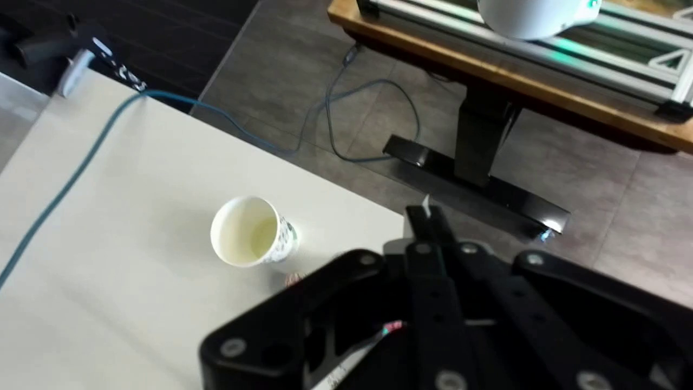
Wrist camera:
(1) camera to the surface at (589, 97) distance pls
Give it in centimetres. Roughly is fine.
Solution: 56
(2) Is the paper cup seen at (283, 242) less than 70 cm away from where the picture was taken?
Solution: yep
(3) Could you estimate how far the surface at (645, 285) is from the camera? Give it in centimetres. Roughly is fine.
Solution: 122
(4) Distance of the surface at (589, 97) relative to the paper cup seen at (283, 242)? Give it in centimetres. Roughly is fine.
Solution: 47
(5) Note to self: check how much farther the surface at (591, 225) is from the camera than the surface at (30, 155). Give it in centimetres. Roughly is fine.
Solution: 57
(6) Judging by depth only, is the surface at (124, 40) nearer to the viewer than the surface at (306, 279)?
Solution: nope
